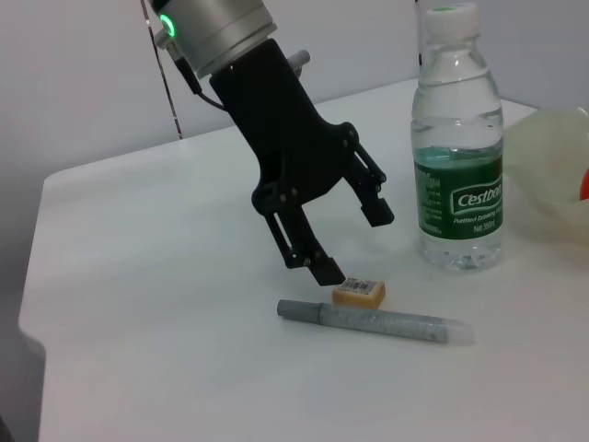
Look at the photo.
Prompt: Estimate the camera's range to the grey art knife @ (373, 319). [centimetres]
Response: about 36.5 cm

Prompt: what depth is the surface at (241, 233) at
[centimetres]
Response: about 53.2 cm

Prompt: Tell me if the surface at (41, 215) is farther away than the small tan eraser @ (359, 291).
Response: yep

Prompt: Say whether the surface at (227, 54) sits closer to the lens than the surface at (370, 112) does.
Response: yep

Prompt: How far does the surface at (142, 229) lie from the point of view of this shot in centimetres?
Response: about 57.7 cm

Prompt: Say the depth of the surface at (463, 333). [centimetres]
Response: about 35.3 cm

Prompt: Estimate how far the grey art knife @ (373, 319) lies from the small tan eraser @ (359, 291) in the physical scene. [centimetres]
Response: about 2.9 cm

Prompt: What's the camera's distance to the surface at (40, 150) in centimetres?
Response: about 79.4 cm

